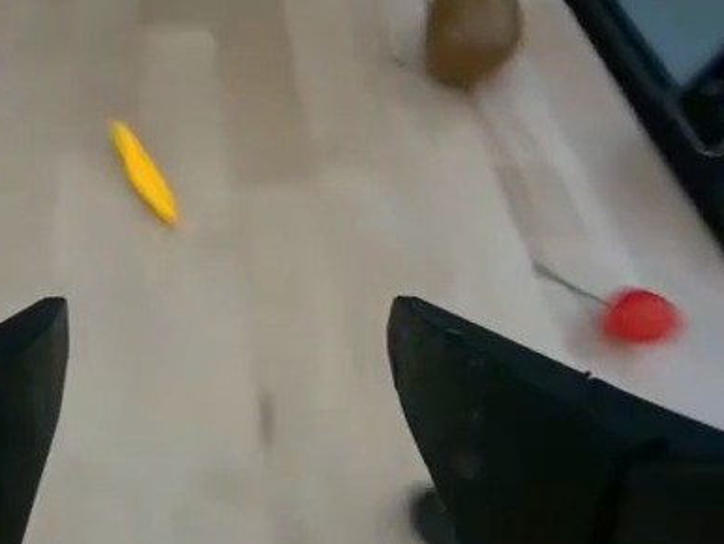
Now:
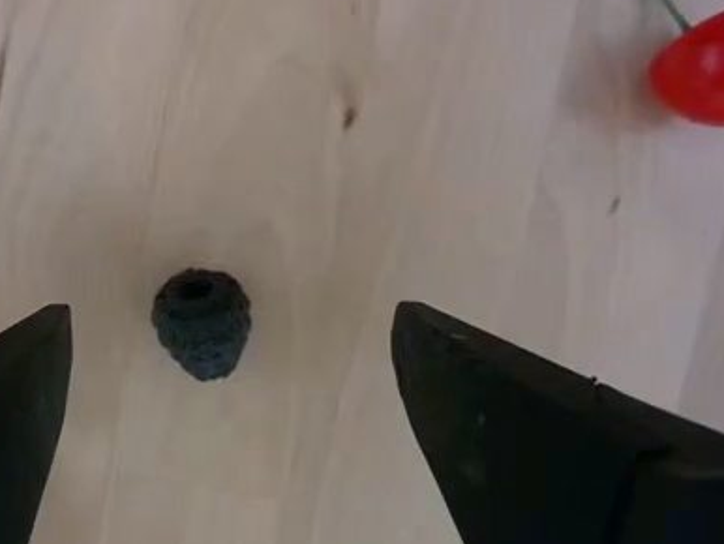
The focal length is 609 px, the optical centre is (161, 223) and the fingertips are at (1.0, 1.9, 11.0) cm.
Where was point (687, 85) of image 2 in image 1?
[621, 326]
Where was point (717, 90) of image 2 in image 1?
[636, 326]
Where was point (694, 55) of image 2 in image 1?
[618, 314]
